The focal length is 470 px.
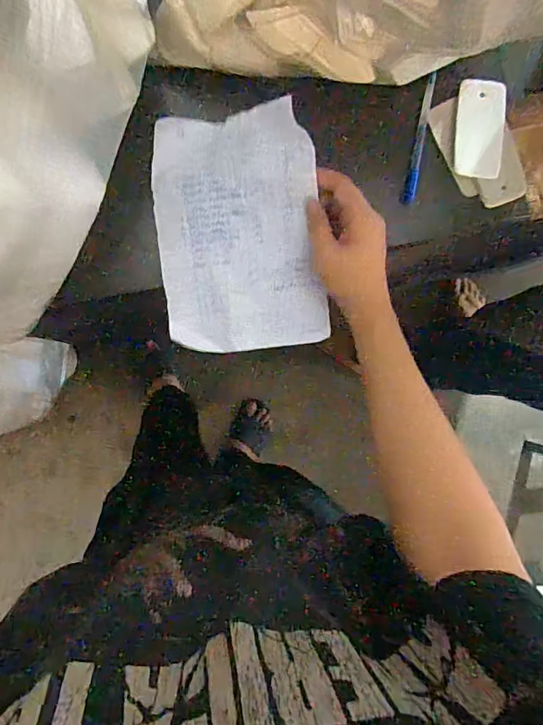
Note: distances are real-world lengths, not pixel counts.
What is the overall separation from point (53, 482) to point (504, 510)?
4.602 ft

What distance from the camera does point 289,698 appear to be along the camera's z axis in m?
0.229

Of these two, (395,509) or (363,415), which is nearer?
(395,509)

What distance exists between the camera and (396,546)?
0.366m

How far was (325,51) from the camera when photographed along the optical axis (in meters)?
0.435

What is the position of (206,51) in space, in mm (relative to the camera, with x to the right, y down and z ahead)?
(-61, -290, 441)

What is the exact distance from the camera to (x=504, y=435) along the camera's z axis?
57.13 inches

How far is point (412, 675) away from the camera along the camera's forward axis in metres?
0.275

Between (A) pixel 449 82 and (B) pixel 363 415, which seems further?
(A) pixel 449 82

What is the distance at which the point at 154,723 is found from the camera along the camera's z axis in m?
0.233

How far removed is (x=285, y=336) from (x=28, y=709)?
1.132 ft

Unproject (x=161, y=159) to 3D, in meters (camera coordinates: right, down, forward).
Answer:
(-0.111, -0.204, 0.474)

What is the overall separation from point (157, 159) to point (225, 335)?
0.627ft

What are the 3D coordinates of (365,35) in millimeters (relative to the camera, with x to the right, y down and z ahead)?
(79, -275, 397)

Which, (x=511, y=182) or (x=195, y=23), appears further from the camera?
(x=511, y=182)

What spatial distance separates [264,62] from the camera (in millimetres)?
445

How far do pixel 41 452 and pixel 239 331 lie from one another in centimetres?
103.8

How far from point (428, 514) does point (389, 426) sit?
80 mm

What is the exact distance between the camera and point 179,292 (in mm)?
482

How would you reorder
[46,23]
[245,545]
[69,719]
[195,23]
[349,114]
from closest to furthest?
[69,719] < [46,23] < [245,545] < [195,23] < [349,114]

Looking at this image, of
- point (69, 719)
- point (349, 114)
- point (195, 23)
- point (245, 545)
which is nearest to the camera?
point (69, 719)

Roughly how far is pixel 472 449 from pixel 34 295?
1.435 meters

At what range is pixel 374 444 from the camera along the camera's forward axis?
0.419 metres
